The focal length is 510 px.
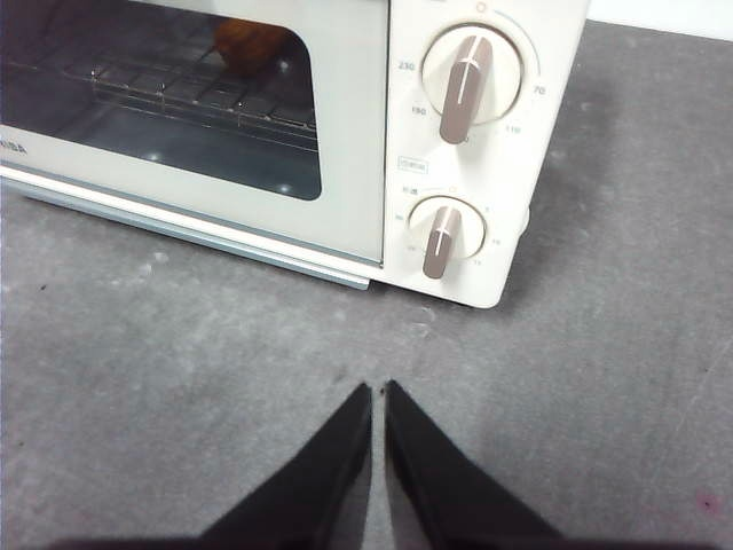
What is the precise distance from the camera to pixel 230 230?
30.5 cm

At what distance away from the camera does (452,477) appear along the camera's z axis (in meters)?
0.078

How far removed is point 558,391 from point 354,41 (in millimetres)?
197

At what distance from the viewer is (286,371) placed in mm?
278

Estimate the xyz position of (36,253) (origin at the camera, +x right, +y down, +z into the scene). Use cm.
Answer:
(-21.7, -1.3, 33.1)

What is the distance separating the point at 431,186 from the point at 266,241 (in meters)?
0.117

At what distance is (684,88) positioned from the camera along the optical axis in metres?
0.484

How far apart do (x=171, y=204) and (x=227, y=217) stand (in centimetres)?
3.8

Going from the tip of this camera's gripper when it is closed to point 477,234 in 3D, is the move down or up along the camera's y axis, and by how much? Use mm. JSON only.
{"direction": "up", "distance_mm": 47}

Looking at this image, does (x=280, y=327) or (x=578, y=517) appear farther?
(x=280, y=327)

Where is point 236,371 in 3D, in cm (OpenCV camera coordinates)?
(-7.5, 5.3, 27.7)

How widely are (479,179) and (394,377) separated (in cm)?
11.8

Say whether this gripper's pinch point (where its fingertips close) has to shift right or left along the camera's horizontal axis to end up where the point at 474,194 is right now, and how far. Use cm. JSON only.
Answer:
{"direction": "right", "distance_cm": 4.1}

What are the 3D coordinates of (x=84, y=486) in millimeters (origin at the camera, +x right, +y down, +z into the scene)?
(-132, 97, 235)

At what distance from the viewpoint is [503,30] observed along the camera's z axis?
0.558 feet

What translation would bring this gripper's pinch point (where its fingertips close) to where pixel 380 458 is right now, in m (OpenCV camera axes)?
(0.001, 0.059, 0.124)

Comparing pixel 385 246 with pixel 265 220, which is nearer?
pixel 385 246

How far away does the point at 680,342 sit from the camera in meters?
0.294

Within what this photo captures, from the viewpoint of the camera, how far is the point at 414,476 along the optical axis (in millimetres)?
79

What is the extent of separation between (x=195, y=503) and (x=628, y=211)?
0.328 m

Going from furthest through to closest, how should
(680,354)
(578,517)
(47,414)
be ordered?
(680,354) > (47,414) > (578,517)

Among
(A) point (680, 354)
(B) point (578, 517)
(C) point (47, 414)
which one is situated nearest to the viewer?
(B) point (578, 517)

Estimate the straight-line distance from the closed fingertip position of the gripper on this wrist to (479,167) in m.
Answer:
0.121

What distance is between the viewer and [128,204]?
1.054ft

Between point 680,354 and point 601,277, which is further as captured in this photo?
point 601,277

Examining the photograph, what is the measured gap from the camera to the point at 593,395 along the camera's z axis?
0.270 meters

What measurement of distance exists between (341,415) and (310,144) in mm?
164
